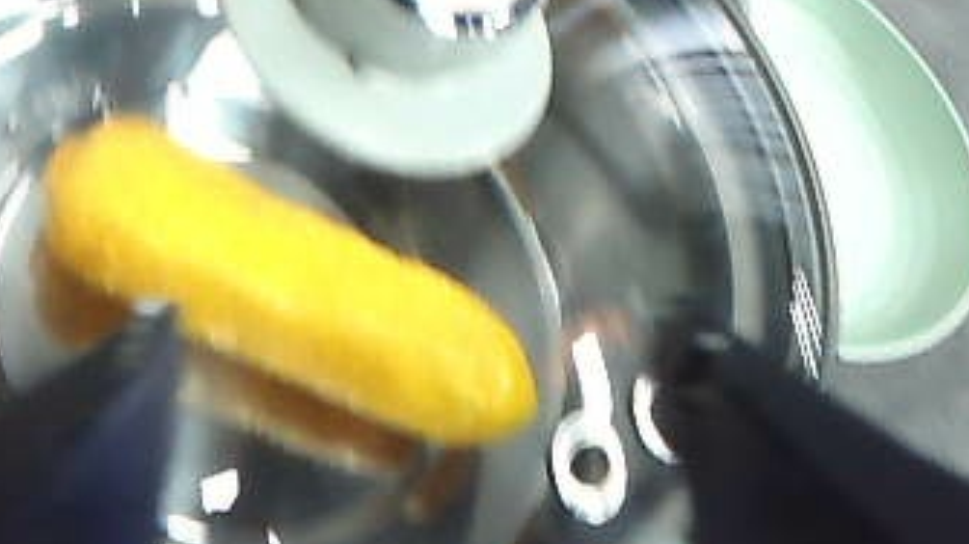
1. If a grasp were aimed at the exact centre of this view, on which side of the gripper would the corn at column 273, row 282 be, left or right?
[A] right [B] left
B
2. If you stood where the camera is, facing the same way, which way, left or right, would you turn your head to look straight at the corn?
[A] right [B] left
B
